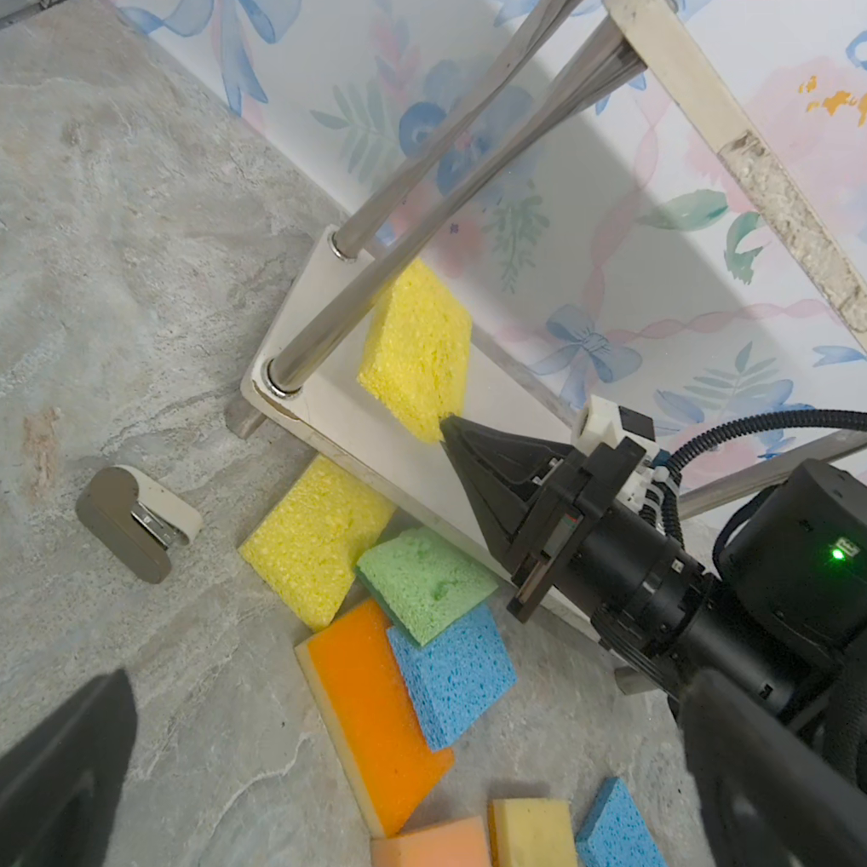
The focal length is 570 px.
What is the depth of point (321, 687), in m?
0.36
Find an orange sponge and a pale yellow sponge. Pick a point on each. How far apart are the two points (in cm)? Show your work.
Orange sponge: at (394, 772), depth ≈ 35.8 cm
Pale yellow sponge: at (309, 541), depth ≈ 39.8 cm
Offset across the image ≈ 13.8 cm
Depth offset = 39.8 - 35.8 = 4.0 cm
Straight-line distance = √(offset across the image² + depth offset²) = √(13.8² + 4.0²) = 14.4 cm
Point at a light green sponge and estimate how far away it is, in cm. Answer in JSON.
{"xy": [428, 583], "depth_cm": 41.4}
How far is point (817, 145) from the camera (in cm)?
56.9
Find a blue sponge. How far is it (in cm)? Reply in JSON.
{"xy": [456, 672], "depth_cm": 41.0}
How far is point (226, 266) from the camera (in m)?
0.49
